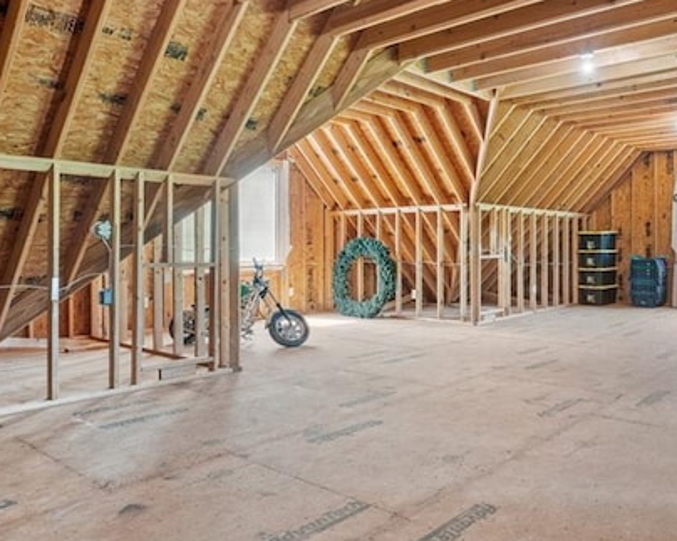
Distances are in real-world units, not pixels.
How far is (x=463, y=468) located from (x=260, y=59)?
323 cm

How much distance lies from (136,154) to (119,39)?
111cm

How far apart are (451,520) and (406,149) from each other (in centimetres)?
641

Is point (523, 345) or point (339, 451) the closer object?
point (339, 451)

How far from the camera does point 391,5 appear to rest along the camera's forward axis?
13.8 ft

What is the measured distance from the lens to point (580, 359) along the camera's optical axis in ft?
19.6

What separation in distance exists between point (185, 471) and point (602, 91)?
6.52 meters

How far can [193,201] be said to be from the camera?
216 inches

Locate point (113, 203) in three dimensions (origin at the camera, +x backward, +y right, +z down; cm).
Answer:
(-449, -171, -51)

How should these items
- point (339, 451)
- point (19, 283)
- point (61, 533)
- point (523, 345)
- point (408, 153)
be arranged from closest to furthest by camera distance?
point (61, 533), point (339, 451), point (19, 283), point (523, 345), point (408, 153)

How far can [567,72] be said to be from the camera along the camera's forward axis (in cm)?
633

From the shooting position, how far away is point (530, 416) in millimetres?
3983

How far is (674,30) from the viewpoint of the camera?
508 cm

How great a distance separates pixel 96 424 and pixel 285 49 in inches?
121

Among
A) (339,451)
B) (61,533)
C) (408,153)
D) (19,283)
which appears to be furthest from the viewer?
(408,153)

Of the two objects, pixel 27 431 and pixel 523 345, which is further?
pixel 523 345

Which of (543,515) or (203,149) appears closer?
(543,515)

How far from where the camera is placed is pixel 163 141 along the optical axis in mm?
4747

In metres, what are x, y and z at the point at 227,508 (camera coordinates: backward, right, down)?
(-2.58, -0.48, 1.01)

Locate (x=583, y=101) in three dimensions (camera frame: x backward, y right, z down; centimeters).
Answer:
(-771, 318, -220)

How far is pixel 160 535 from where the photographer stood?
2347 millimetres

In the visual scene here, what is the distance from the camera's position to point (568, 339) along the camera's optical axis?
23.9 feet

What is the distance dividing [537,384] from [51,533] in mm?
3733
